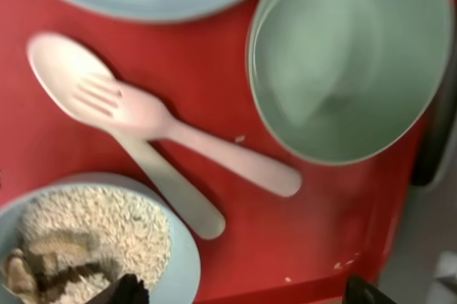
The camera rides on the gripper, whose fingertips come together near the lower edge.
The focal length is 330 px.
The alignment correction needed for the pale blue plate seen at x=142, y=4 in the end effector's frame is 5.1 centimeters left and 7.6 centimeters up.
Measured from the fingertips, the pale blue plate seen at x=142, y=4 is 15.0 centimeters away.
